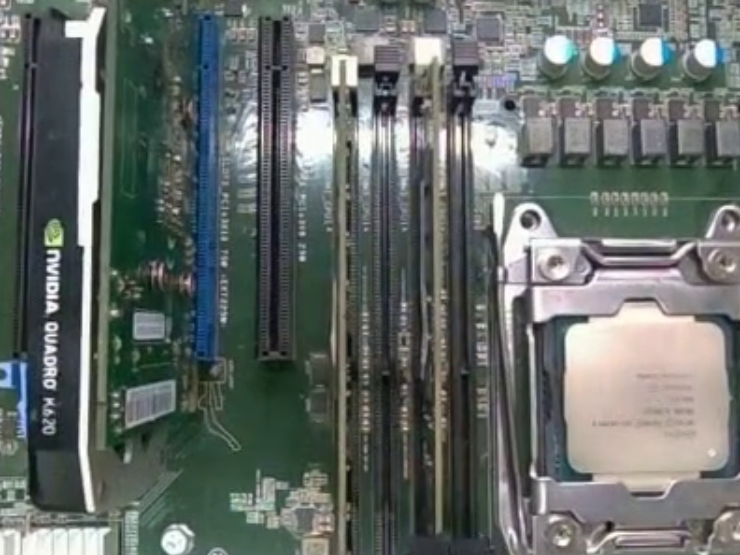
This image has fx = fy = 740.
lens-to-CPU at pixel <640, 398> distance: 18.7 centimeters
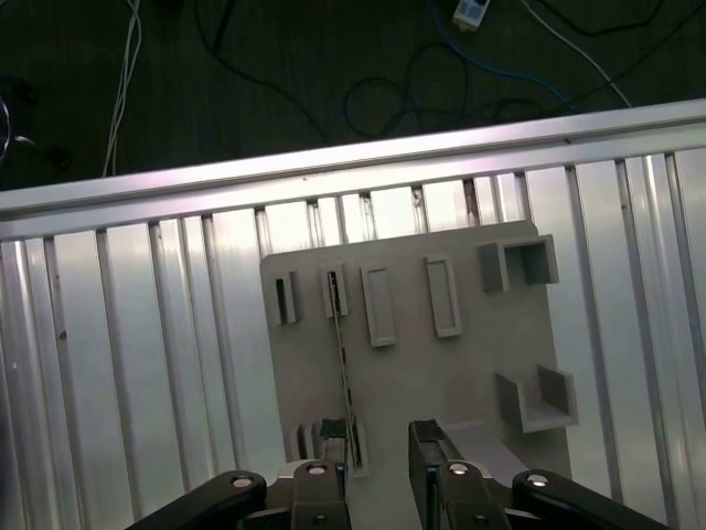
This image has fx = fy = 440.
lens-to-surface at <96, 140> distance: 116.3 centimeters
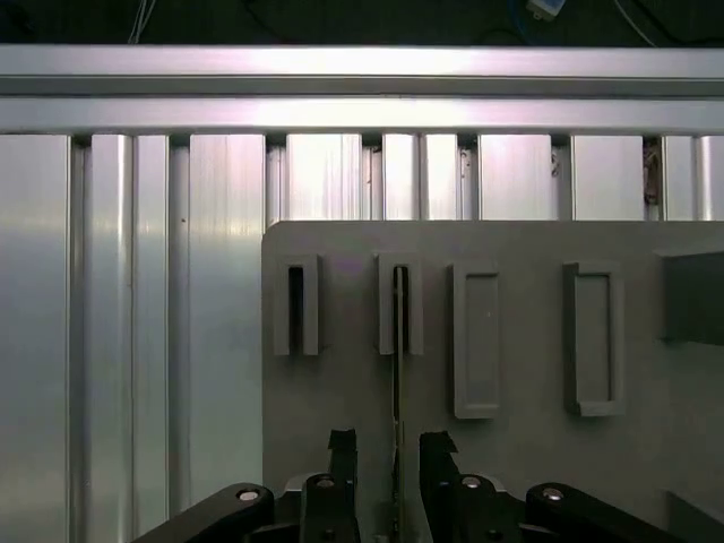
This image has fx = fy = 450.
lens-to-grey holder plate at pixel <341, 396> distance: 17.4 centimeters
